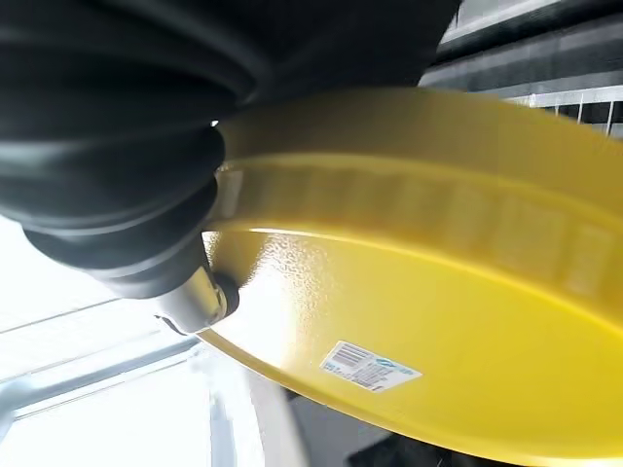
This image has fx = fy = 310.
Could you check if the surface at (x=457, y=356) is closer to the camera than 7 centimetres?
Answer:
Nope
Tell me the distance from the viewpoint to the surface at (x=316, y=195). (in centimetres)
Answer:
6.5 centimetres
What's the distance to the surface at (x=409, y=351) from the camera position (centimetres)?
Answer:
14.7 centimetres
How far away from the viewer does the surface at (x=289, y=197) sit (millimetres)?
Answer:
68 millimetres
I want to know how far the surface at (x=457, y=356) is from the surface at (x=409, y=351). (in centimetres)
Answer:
2.0 centimetres
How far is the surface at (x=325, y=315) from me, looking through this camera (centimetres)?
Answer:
14.8 centimetres
